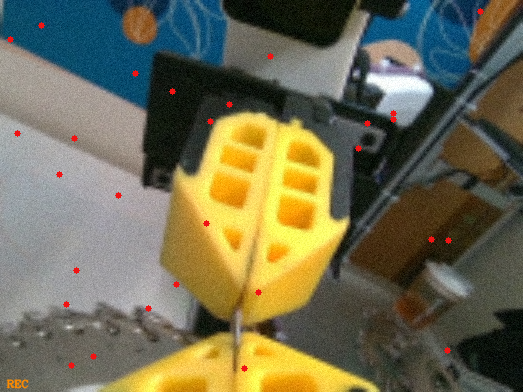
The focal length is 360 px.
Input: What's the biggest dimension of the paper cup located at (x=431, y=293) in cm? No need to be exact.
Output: 14
